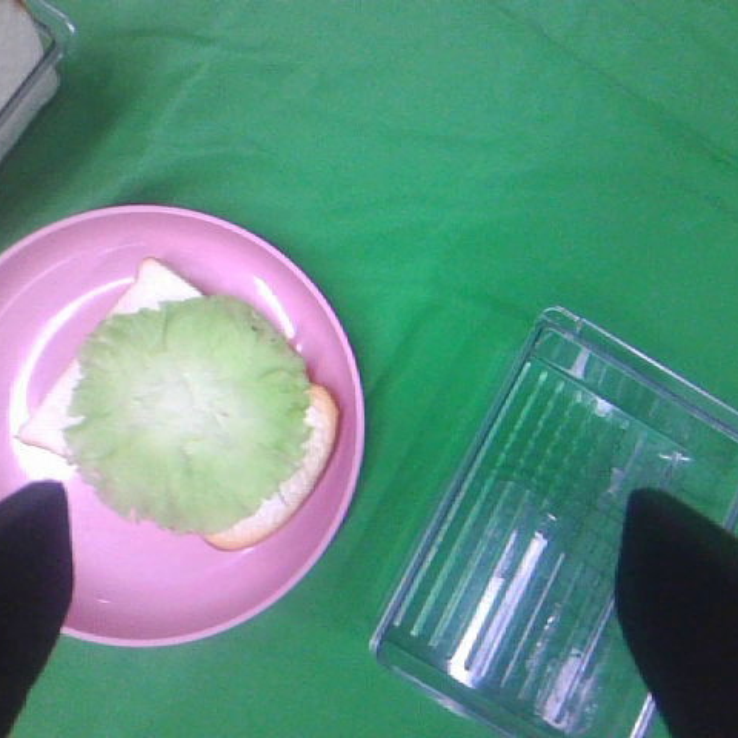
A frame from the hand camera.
[request] Where in 3D space is the bread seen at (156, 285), relative to the camera? Use the camera axes x right, y down, z forward and give the answer in mm.
[reply] (-94, -27, 370)
[request] in camera coordinates (x right, y down, z forward), what is the position of the lettuce? use mm.
[reply] (-78, 27, 367)
